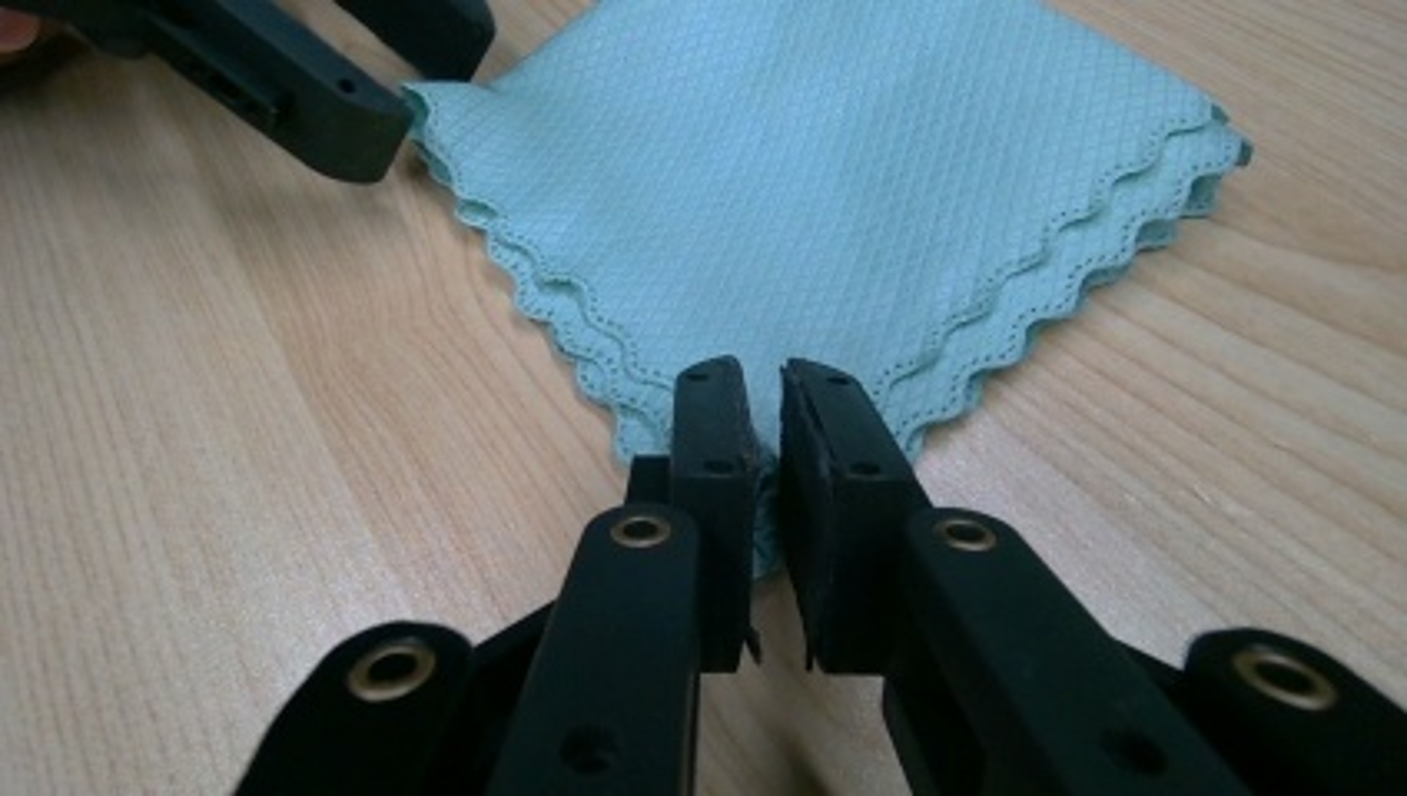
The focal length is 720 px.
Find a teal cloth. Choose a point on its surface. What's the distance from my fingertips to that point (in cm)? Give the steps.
Where the fingertips would meet: pixel (759, 439), depth ≈ 11.2 cm
Teal cloth: pixel (837, 184), depth ≈ 14.4 cm
Forward = object depth - fingertip depth = 14.4 - 11.2 = 3.2 cm
Right of the fingertips ≈ 1.8 cm
Down from the fingertips ≈ -4.9 cm
Distance = sqrt(forward^2 + right^2 + down^2) = sqrt(3.2^2 + 1.8^2 + (-4.9)^2) = 6.1 cm
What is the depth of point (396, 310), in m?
0.138
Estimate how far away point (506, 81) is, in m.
0.164
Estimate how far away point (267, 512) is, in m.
0.118
